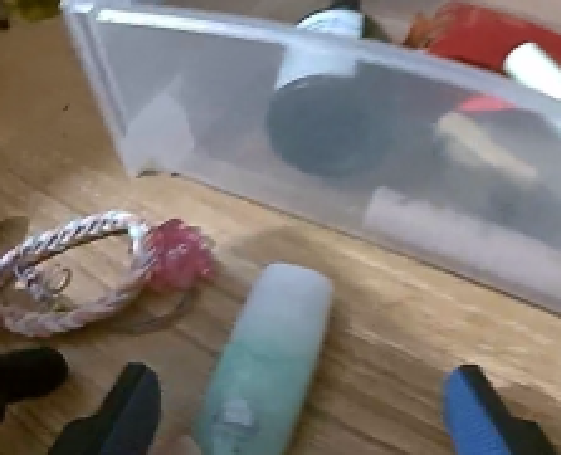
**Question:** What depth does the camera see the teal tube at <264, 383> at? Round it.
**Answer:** approximately 0.12 m

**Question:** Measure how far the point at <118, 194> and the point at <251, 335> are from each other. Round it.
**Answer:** approximately 0.09 m

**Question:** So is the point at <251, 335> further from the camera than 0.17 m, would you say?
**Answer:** no

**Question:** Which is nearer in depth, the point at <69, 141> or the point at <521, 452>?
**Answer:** the point at <521, 452>

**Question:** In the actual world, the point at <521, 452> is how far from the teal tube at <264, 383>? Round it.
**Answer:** approximately 0.07 m

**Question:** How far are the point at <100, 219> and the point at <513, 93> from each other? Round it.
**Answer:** approximately 0.14 m

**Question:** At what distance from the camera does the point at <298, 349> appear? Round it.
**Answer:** approximately 0.13 m

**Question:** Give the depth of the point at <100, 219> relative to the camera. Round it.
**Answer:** approximately 0.17 m

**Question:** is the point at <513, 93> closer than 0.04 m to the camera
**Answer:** no

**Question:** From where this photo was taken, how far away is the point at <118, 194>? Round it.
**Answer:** approximately 0.19 m

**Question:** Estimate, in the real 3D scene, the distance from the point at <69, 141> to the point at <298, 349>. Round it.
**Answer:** approximately 0.15 m

